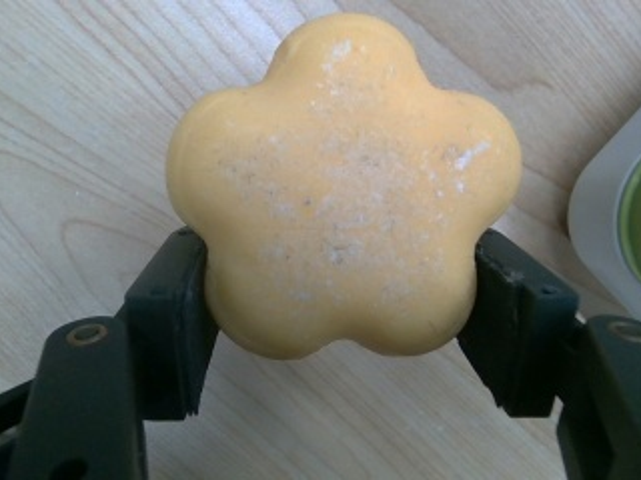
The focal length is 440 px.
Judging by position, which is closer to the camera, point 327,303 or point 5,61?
point 327,303

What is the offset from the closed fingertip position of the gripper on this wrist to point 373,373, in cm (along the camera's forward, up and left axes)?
(2.9, -3.7, -1.2)

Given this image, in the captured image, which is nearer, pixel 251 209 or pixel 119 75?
pixel 251 209

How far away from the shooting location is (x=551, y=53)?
13.7 cm

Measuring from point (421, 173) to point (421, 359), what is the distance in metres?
0.09

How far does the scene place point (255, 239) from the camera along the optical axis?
2.80 inches

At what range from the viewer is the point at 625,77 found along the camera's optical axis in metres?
0.14

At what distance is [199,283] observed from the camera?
0.08 meters

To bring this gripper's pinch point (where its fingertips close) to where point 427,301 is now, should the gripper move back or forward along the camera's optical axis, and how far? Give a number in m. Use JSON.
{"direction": "back", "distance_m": 0.037}

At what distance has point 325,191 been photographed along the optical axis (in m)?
0.07

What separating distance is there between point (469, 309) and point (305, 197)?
0.125 feet

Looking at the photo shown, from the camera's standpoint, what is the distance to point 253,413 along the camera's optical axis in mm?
138

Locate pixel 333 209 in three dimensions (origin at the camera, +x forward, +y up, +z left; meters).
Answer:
(0.071, 0.005, -0.002)

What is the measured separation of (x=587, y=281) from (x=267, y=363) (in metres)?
0.11

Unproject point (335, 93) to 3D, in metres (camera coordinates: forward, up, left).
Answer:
(0.069, 0.023, -0.002)

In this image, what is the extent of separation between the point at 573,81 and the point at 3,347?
19.2 cm

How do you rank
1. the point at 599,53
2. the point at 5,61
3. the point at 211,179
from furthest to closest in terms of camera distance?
1. the point at 599,53
2. the point at 5,61
3. the point at 211,179

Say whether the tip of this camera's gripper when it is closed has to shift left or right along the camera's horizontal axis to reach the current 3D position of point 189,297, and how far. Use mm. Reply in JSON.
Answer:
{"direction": "left", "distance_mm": 27}

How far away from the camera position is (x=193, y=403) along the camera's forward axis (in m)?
0.07

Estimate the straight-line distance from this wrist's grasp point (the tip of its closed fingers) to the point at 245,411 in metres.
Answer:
0.06

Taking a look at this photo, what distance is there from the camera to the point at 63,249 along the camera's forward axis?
4.87 inches

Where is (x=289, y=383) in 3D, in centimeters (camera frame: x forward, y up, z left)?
(13.8, -4.6, 1.0)

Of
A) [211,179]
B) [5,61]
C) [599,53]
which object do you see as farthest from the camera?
[599,53]

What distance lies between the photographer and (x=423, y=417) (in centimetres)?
14.5

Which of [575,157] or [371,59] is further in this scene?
[575,157]

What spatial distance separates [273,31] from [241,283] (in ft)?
0.28

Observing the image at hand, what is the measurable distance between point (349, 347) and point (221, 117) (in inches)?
3.67
